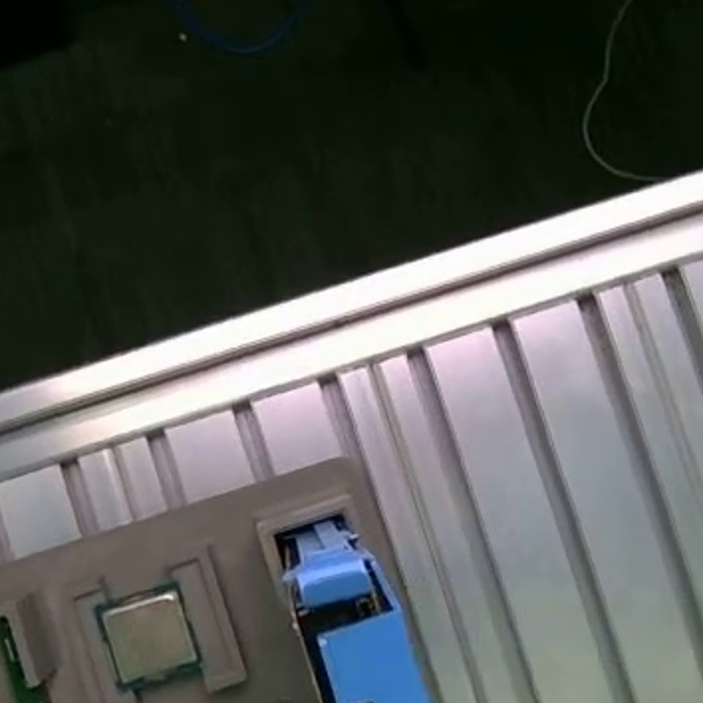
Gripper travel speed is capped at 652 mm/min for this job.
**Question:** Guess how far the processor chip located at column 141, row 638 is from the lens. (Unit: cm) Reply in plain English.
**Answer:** The depth is 31.7 cm.

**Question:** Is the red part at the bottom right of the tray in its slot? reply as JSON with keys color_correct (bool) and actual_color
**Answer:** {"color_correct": false, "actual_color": "blue"}

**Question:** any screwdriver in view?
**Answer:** no, none visible

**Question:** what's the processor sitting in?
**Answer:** a grey-brown tray

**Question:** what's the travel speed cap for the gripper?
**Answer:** 652 mm/min

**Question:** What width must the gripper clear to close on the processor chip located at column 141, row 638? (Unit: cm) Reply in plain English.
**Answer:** Best guess: 3.4 cm.

